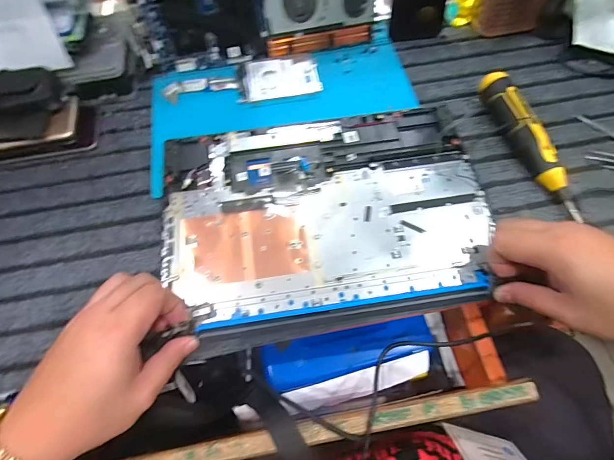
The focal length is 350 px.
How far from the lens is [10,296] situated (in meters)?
0.38

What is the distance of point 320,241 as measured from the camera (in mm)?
374

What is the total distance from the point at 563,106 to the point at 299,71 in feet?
1.18

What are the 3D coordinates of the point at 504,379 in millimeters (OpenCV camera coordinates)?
(193, 145, 343)

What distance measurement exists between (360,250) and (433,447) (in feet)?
0.71

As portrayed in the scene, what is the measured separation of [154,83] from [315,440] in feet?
1.60

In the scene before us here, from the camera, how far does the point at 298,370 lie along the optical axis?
0.39 metres

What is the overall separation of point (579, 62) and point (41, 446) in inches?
28.04

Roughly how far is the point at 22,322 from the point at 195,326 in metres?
0.19

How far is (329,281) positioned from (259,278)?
70 millimetres

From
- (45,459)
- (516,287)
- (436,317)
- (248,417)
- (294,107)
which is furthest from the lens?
(294,107)

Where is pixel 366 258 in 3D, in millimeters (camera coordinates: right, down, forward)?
(62, 29, 363)

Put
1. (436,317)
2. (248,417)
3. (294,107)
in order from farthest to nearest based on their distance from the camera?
(294,107)
(436,317)
(248,417)

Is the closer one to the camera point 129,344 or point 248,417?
point 129,344

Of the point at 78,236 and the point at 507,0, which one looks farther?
the point at 507,0

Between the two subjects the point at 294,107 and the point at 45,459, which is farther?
the point at 294,107

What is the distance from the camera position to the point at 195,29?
0.47 m

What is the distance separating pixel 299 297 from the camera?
348 mm

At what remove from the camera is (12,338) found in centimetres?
36.0

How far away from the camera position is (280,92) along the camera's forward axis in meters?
0.48

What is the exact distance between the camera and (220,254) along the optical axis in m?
0.37

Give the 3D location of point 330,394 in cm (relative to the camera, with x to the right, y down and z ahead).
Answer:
(2.5, 18.0, 38.6)

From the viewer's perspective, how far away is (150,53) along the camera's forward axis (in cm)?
48.5
